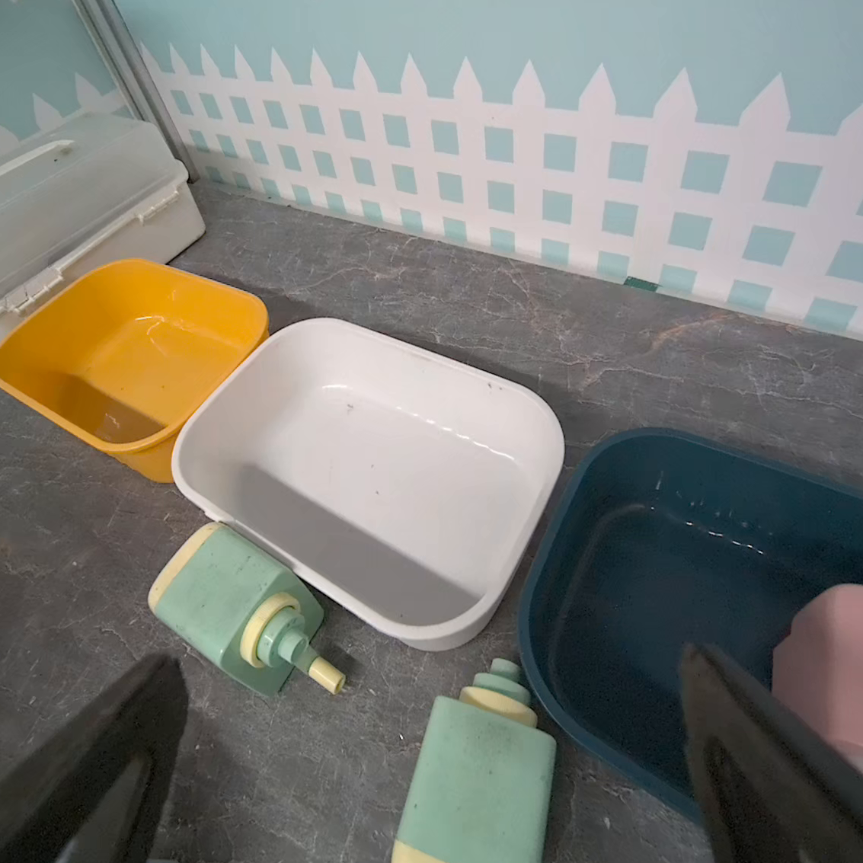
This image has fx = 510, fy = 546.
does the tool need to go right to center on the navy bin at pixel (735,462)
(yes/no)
Yes

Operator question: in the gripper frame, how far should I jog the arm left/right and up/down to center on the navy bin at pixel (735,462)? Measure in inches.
You'd move 6.7 in right and 2.7 in down.

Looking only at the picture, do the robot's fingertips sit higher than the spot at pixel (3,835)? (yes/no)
Yes.

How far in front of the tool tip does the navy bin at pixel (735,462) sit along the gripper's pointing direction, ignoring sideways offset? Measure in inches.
7.1 in in the pointing direction.

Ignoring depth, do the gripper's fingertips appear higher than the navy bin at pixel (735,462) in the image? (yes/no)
No.

